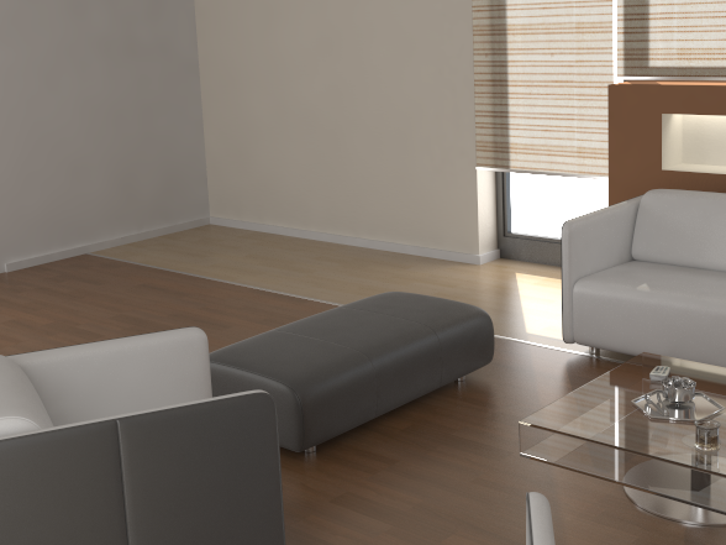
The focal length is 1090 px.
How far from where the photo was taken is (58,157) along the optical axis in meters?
7.83

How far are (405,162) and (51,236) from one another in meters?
2.63

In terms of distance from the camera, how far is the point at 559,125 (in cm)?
660

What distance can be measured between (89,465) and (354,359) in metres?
1.63

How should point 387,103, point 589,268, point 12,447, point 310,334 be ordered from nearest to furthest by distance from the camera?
point 12,447 < point 310,334 < point 589,268 < point 387,103

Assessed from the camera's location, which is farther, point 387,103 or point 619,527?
point 387,103

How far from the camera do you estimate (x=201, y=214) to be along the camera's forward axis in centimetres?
892

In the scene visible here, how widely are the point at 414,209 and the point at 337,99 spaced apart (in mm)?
994

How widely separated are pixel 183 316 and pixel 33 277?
1651mm

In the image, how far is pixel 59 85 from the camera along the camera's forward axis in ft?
25.4

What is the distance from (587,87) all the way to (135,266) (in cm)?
332

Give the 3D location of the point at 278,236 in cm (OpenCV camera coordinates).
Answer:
(-65, -28, 838)

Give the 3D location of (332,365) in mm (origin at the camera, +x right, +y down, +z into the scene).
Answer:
(-121, 365, 4374)

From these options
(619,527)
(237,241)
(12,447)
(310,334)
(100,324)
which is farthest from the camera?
(237,241)

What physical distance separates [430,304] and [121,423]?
2326mm

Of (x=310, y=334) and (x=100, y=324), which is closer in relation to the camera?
(x=310, y=334)

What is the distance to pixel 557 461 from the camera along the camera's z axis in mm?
3757

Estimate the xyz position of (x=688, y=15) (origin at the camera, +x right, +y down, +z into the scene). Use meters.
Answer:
(1.76, -1.39, 5.92)

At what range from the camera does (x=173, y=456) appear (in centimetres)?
309

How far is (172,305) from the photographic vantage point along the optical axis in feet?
21.6

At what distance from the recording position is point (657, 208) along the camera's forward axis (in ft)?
18.4

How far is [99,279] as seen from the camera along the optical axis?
729 centimetres
